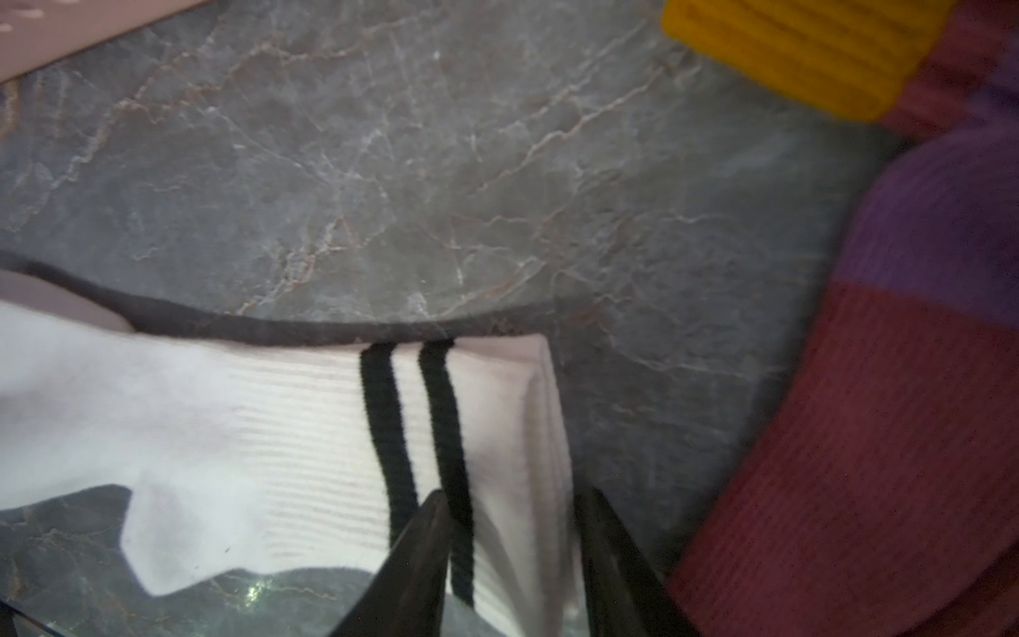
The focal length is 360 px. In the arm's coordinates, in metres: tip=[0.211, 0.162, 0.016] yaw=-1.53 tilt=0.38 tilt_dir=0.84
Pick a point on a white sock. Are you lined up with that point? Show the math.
White sock: pixel (242, 439)
Where the gripper would land: (514, 513)
Offset right in the image: about -0.093 m
Offset up in the image: about 0.005 m
Image right, in the arm's axes = (cos(yaw), sin(yaw)) = (cos(-1.53), sin(-1.53)) = (0.041, -0.999)
Image up, in the arm's axes = (-sin(yaw), cos(yaw)) = (0.999, 0.041)
Move = offset right * image right + offset up * image up = -0.093 * (0.041, -0.999) + 0.005 * (0.999, 0.041) = (0.001, 0.093) m
New position = tip + move = (0.211, 0.162) + (0.001, 0.093) = (0.212, 0.255) m
Length of the move = sqrt(0.001^2 + 0.093^2) = 0.093 m
Lined up (within 0.02 m)? 0.093 >= 0.02, so no
